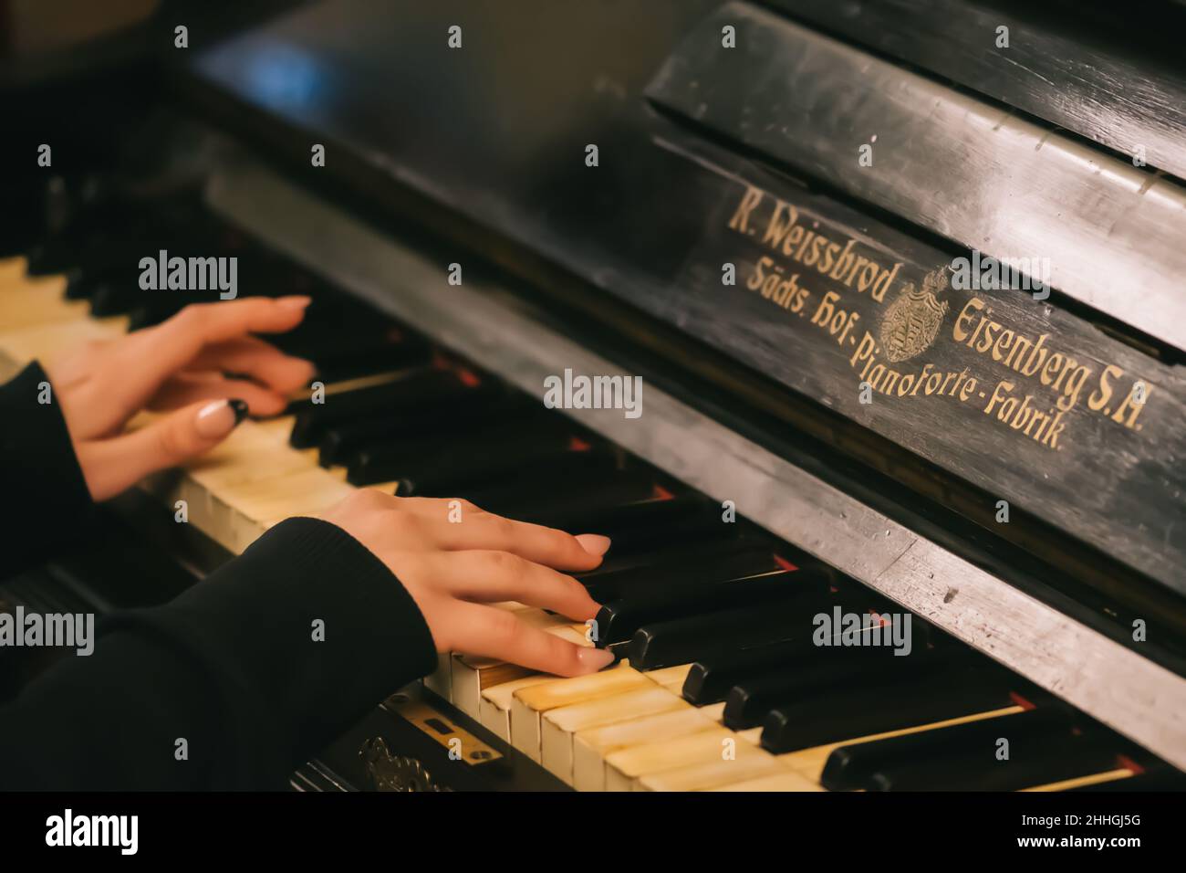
Please tell me the depth of the black piano key seen at <941, 743> as seen from the camera.
70.2 centimetres

If you measured straight from the worn ivory key seen at <677, 755> to the black piano key seen at <941, 743> with a ruler, what would you get?
8.1 centimetres

The point at <625, 71> is how far from the point at <530, 283>?
9.7 centimetres

